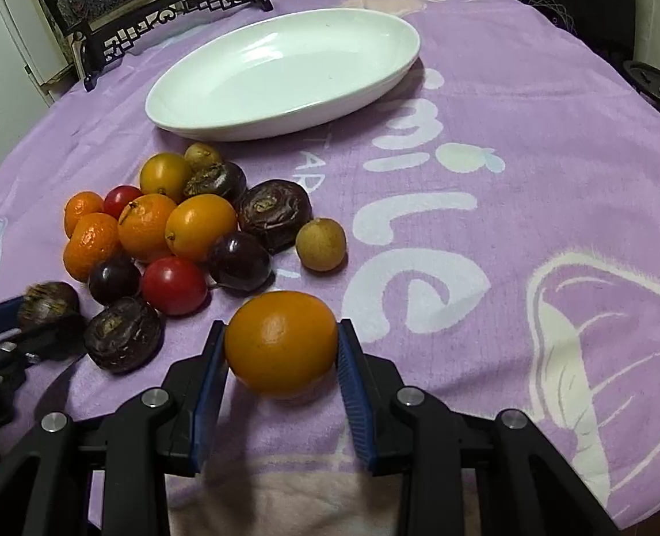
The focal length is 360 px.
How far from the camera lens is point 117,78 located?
0.426 m

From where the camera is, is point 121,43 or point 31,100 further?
point 31,100

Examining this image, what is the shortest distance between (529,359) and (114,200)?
24.4cm

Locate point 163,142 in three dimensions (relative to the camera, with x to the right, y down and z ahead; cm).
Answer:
(-14.3, -10.9, 27.1)

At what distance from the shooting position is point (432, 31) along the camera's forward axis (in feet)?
1.047

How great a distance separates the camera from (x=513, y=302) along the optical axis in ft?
0.455

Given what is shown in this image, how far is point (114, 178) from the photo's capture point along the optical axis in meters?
0.254

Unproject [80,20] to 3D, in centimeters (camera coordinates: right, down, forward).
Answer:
(-46.8, -47.5, 42.8)

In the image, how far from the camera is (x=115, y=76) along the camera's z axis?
18.97 inches

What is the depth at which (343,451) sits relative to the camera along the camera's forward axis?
113 mm

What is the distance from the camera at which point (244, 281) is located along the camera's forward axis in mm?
157

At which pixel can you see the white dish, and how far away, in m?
(283,76), 0.297 m

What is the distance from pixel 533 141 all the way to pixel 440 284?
12.7 cm

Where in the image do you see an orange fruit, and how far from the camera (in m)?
[281,351], 0.105 m

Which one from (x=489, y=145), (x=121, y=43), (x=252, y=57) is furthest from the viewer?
(x=121, y=43)

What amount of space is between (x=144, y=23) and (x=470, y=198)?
0.694 meters

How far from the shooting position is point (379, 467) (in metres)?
0.066

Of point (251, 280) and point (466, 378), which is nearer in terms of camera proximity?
point (466, 378)

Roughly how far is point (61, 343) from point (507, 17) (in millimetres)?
542
